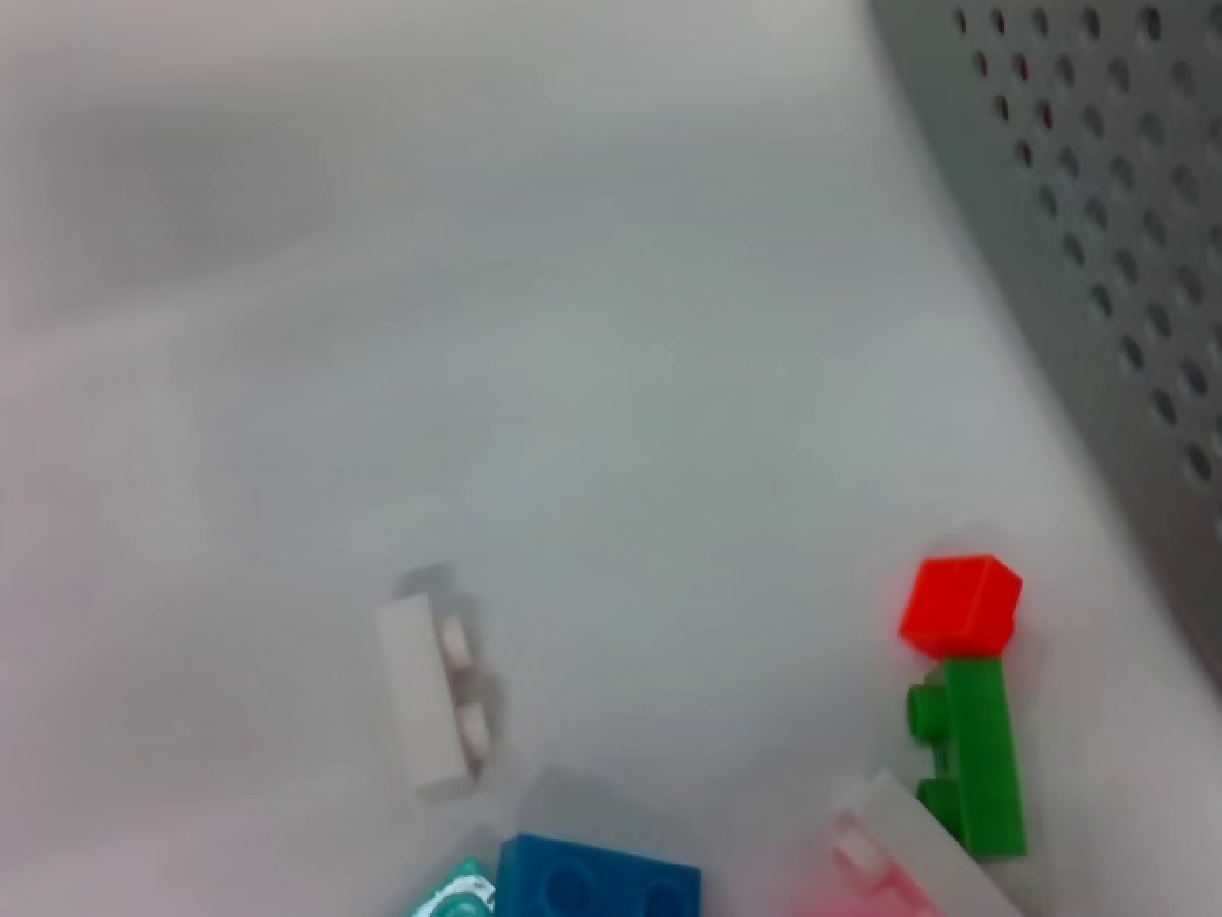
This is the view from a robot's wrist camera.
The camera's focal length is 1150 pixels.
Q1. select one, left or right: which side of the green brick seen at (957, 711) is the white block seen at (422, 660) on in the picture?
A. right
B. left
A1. B

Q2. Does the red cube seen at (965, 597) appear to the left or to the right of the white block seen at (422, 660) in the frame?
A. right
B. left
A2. A

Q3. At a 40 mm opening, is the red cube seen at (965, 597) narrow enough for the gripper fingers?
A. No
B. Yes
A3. B

